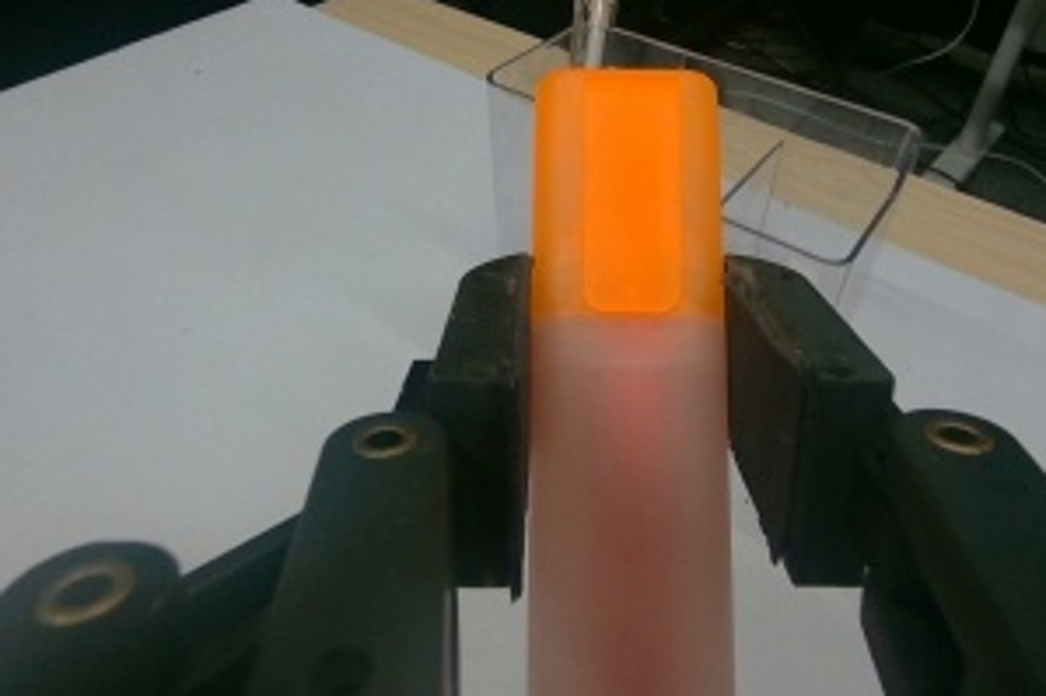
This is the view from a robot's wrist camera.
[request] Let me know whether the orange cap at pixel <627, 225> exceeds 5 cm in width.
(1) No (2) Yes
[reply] (1) No
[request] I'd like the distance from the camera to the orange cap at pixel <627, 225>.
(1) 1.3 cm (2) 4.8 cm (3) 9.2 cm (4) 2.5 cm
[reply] (3) 9.2 cm
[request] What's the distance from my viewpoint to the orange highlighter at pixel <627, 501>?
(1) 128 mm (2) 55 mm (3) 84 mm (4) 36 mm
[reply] (3) 84 mm
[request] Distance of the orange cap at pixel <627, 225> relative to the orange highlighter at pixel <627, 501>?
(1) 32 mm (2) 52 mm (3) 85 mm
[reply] (1) 32 mm
